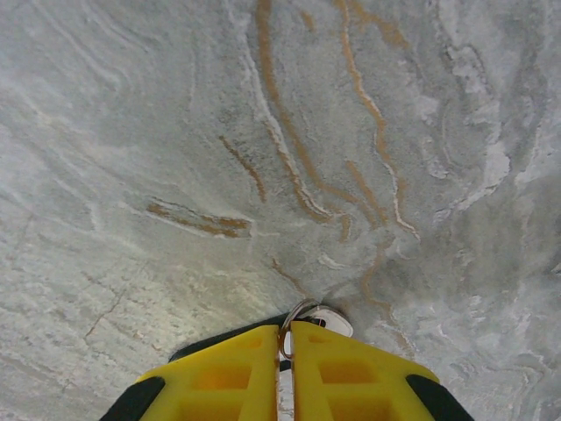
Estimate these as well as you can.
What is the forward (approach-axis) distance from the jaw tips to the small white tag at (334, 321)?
0.4 inches

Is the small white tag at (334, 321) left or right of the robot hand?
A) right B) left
A

